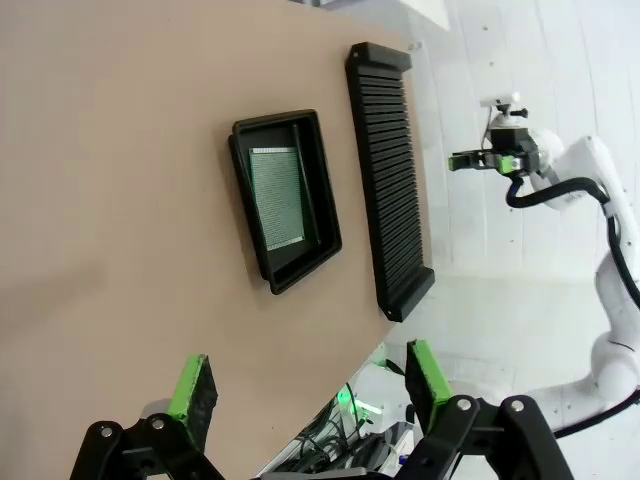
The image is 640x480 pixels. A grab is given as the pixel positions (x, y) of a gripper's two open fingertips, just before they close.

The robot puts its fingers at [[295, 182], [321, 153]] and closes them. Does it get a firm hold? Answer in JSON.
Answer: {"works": true}

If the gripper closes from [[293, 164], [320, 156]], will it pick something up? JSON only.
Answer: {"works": true}

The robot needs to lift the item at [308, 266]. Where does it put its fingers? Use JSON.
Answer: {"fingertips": [[264, 105], [273, 136]]}

